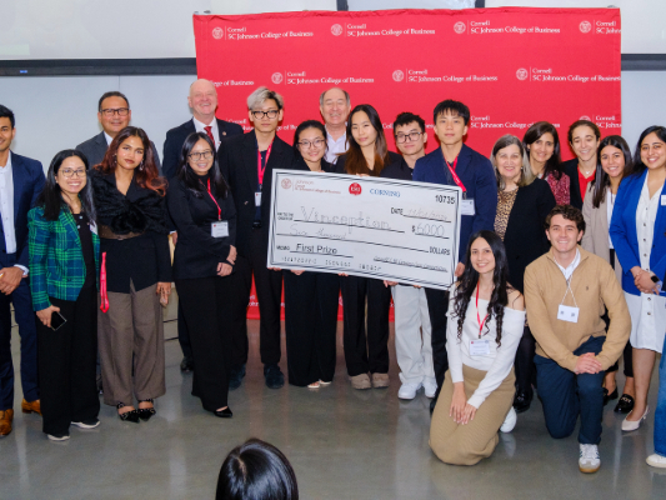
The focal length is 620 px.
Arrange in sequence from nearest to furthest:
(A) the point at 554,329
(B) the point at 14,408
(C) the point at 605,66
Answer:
(A) the point at 554,329 < (B) the point at 14,408 < (C) the point at 605,66

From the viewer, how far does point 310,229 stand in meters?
4.39

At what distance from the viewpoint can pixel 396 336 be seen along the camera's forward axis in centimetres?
445

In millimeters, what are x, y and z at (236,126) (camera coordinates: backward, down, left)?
(-5359, -1067, 833)

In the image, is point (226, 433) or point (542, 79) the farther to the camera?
point (542, 79)

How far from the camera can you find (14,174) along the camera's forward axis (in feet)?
13.2

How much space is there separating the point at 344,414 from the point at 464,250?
1.38 meters

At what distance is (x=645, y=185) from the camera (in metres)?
3.88

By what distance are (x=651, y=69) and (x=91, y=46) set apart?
6216mm

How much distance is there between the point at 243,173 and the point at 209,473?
7.05 ft

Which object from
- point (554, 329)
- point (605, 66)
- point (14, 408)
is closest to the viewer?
point (554, 329)

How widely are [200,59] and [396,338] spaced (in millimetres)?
3852

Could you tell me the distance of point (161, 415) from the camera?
4.21 metres

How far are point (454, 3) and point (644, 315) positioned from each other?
4.24m

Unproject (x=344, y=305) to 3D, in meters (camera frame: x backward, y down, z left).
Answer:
(-4.62, 0.42, -0.08)

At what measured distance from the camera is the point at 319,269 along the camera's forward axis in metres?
4.41

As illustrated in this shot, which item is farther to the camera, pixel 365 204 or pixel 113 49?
pixel 113 49

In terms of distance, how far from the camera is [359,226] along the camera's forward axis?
14.1 feet

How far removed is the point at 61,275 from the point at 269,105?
6.05 feet

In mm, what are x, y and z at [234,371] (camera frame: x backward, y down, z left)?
(-4763, 939, 760)

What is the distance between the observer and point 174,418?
4164 mm

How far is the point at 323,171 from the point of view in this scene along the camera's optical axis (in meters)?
4.43
